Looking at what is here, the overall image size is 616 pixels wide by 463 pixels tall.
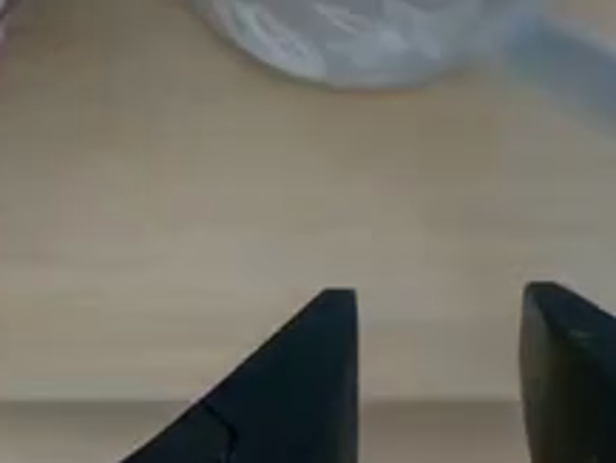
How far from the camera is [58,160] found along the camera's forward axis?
0.186 meters

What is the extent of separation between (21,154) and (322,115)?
6.2cm

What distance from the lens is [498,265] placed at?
0.194 metres

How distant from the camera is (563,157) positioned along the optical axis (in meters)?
0.203

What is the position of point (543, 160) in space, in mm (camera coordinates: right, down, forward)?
(52, -16, 202)

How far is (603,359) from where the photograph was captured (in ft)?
0.273

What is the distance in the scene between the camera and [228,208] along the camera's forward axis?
0.620ft

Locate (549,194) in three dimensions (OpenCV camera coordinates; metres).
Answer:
(0.053, -0.008, 0.200)

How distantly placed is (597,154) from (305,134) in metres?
0.066

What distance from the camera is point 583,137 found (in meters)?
0.205

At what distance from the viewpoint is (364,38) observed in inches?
6.67

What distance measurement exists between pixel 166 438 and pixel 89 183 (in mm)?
123

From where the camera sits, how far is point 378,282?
0.189 m

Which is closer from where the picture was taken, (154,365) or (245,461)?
(245,461)

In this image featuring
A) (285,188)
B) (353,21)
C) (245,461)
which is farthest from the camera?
(285,188)

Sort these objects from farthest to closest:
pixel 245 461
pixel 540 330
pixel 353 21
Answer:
pixel 353 21, pixel 540 330, pixel 245 461

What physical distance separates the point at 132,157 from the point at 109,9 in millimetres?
34

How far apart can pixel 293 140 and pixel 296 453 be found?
13.1 cm

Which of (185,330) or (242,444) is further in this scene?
(185,330)

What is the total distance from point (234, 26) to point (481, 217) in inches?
2.58

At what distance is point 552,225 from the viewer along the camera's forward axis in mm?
198

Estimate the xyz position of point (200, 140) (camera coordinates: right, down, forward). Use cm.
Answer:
(-2.2, -1.9, 19.2)

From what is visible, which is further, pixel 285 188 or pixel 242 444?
pixel 285 188
